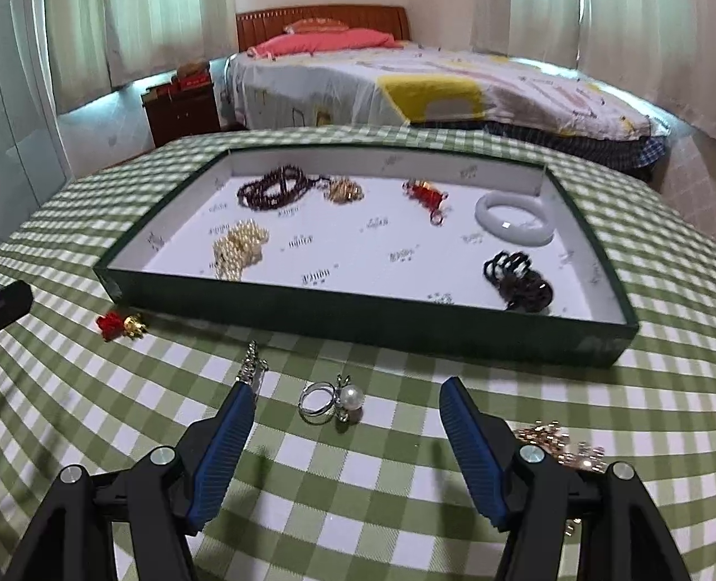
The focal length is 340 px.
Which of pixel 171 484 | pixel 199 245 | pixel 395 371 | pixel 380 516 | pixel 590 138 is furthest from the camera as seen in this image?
pixel 590 138

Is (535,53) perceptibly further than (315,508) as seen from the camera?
Yes

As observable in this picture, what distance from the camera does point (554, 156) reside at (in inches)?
17.48

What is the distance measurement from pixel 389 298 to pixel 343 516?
0.303 feet

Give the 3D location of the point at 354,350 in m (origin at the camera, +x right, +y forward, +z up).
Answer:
(-0.002, 0.171, -0.030)

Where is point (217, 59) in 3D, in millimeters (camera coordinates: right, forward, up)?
(-929, 1785, 1579)

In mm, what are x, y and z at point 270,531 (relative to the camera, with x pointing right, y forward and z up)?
(-33, 104, -92)

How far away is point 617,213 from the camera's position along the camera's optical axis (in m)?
0.286

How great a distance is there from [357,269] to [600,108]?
1179 mm

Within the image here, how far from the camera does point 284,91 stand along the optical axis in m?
0.869

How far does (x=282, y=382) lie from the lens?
15.7 cm

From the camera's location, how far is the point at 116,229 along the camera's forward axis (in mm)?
286

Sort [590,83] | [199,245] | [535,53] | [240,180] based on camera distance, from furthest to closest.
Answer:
[535,53] > [590,83] > [240,180] > [199,245]

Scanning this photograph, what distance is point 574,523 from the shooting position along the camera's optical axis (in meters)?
0.096

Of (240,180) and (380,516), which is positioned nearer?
(380,516)

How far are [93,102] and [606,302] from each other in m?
2.742

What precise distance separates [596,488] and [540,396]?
9.5 centimetres

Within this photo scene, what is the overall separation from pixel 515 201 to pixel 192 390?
0.941ft

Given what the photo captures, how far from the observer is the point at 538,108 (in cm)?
61.9

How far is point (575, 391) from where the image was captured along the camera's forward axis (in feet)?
0.474

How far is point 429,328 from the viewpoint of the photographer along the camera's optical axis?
0.510 ft

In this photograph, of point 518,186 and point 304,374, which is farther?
point 518,186

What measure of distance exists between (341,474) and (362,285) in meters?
0.113
